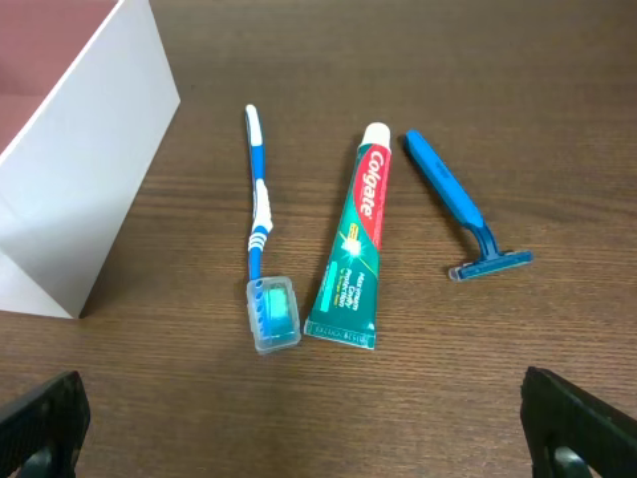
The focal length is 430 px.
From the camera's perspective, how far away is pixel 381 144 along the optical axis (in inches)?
10.67

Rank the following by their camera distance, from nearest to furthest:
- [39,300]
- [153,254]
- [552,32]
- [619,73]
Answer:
[39,300], [153,254], [619,73], [552,32]

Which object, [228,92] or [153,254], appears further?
[228,92]

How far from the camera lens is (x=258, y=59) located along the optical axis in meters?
0.369

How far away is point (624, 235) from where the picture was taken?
252 mm

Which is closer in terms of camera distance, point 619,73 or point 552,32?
point 619,73

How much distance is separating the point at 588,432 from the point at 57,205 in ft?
0.716

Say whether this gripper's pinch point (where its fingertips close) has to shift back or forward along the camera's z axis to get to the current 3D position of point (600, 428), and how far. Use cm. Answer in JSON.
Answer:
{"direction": "back", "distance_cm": 2.5}

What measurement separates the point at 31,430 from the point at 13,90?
1.192 ft

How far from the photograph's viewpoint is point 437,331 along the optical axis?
219mm

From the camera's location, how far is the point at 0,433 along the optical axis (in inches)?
2.71

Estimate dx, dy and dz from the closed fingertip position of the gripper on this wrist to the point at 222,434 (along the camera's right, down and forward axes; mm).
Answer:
(-38, 53, 96)

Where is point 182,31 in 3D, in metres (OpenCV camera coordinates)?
(-0.131, -0.200, 0.403)

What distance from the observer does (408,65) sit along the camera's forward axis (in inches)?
14.02

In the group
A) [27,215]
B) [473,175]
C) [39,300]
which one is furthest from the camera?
[473,175]

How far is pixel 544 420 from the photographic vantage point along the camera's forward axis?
3.28 inches

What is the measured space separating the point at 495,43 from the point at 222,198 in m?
0.274

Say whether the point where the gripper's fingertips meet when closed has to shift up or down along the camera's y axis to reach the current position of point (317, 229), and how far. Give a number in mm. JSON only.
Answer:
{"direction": "up", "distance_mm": 40}

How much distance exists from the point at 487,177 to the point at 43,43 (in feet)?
1.063

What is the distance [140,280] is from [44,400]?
166 millimetres

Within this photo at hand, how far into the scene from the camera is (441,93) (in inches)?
13.11

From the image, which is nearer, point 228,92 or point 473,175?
point 473,175

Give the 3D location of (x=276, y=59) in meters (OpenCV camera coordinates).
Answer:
(-0.036, -0.155, 0.368)

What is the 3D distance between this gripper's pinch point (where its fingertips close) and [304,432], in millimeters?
109

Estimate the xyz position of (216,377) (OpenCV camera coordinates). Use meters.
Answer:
(-0.049, 0.067, 0.206)

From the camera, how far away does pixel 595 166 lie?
0.931 ft

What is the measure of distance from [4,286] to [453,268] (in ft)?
0.737
